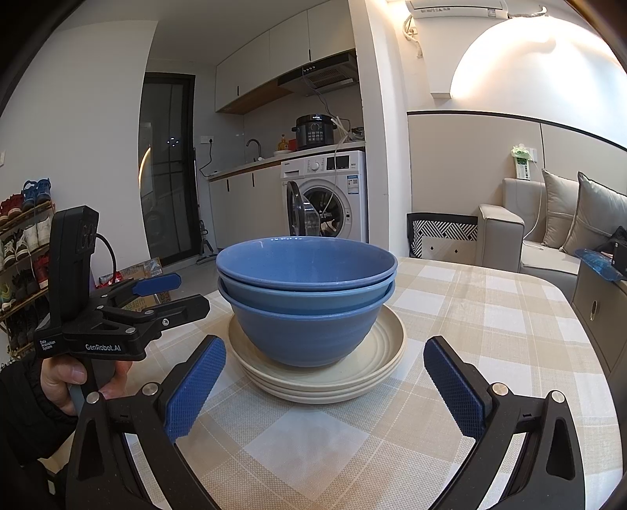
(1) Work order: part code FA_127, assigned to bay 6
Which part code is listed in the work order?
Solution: FA_127
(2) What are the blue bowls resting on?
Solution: The blue bowls are resting on a stack of cream plates.
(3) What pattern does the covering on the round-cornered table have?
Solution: A beige and white check
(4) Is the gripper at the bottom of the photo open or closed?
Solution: The gripper is open, with its two jaws spread apart.
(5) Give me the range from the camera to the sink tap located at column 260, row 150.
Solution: 7.8 feet
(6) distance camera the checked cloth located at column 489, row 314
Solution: 1.0 feet
